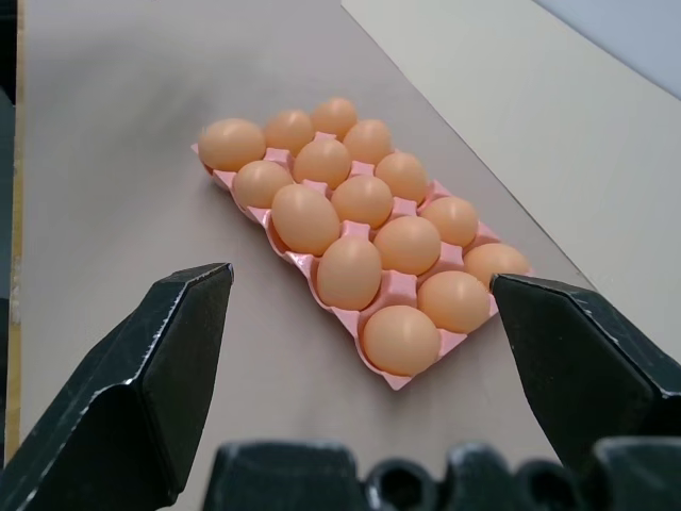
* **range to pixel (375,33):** 0.570 m
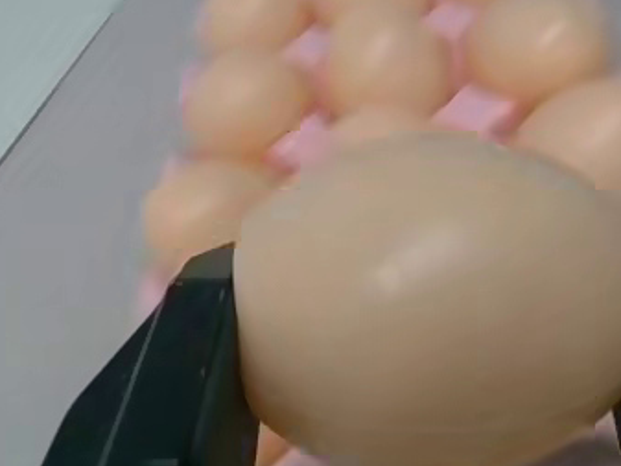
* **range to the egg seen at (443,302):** 0.071 m
